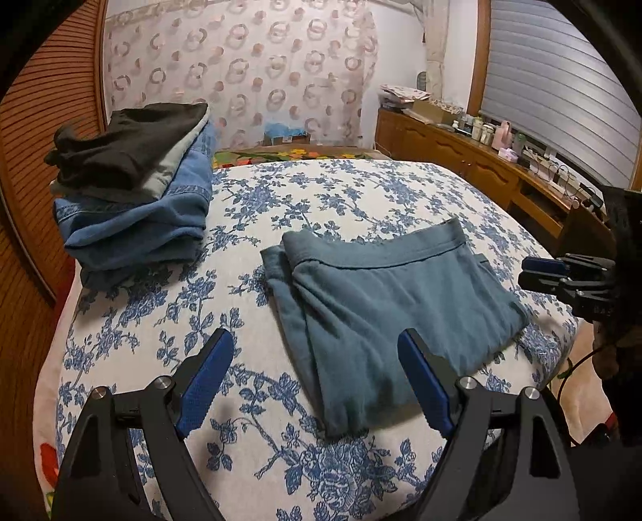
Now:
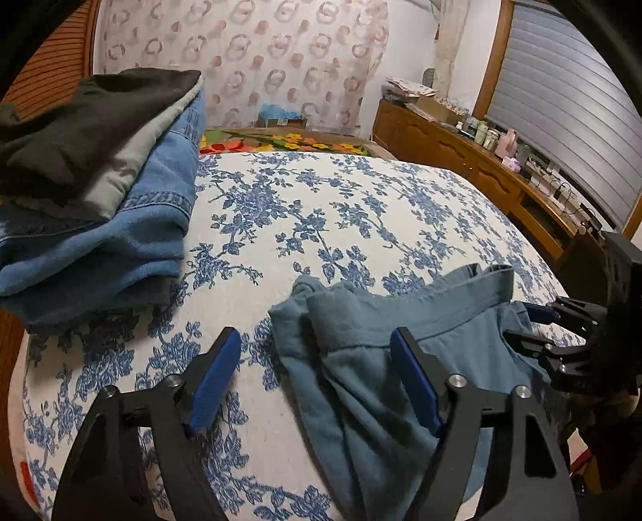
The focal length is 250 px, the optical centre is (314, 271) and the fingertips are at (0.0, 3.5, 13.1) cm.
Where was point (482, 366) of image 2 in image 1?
[435, 297]
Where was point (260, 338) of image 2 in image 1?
[257, 276]
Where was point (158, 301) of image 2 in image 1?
[188, 257]
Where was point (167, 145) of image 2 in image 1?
[190, 158]
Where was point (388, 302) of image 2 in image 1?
[345, 244]
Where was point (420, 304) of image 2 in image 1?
[372, 248]
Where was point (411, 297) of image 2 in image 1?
[366, 244]
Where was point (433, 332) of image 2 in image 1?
[382, 265]
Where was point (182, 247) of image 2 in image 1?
[204, 222]
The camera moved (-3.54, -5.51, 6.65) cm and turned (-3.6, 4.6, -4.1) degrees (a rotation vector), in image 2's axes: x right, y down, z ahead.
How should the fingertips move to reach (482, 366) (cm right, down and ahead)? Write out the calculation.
Match in image 1: (435, 297)
Lens distortion: too large to triangulate
Estimated depth ≈ 14.2 cm
Right of the camera ≈ 12.2 cm
Down from the camera ≈ 7.0 cm
Offset = (right, down, depth) − fingertips = (12.2, 7.0, 14.2) − (0.0, 3.5, 13.1) = (12.2, 3.5, 1.1) cm
Is that point where the fingertips would close? no
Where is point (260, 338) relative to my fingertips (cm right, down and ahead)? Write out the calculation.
Match in image 1: (257, 276)
Lens distortion: small
Corrected for the turn = (257, 276) rotated by (3.6, -4.6, 4.1) degrees = (236, 255)
Parallax in y = 255 − 338 = -83 px
Pixels from centre = 255 − 271 = -16 px
Depth = (focal length × move down − pixels from centre × move ahead) ÷ parallax = (250 × (-5.51) − (-16) × 6.65) ÷ (-83) = (-1377.5 − (-106.4)) ÷ (-83) = -1271.1 ÷ (-83) = 15.3 cm
Right of the camera ≈ -3.5 cm
Down from the camera ≈ 4.3 cm
Offset = (right, down, depth) − fingertips = (-3.5, 4.3, 15.3) − (0.0, 3.5, 13.1) = (-3.5, 0.8, 2.2) cm
Is that point where the fingertips would close? no
